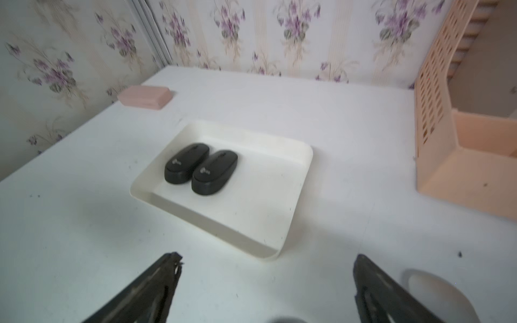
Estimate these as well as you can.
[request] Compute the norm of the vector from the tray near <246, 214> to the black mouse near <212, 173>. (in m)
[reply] 0.09 m
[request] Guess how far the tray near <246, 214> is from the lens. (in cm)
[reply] 29 cm
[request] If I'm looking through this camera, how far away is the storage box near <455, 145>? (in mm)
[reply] 202 mm
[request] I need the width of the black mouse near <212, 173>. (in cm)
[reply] 5 cm
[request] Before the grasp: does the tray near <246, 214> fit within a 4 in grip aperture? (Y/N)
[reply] N
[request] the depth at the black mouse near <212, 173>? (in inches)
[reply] 12 in
